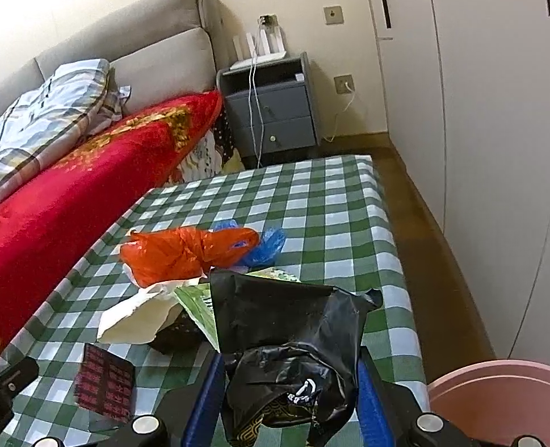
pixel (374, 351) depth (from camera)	27.0 cm
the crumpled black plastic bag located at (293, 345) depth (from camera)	11.2 cm
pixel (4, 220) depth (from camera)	50.2 cm
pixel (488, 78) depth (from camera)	42.4 cm
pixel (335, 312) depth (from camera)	11.9 cm
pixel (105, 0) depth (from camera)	136.5 cm
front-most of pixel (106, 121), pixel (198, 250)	Pixel (198, 250)
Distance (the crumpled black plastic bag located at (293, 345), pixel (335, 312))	1.9 cm
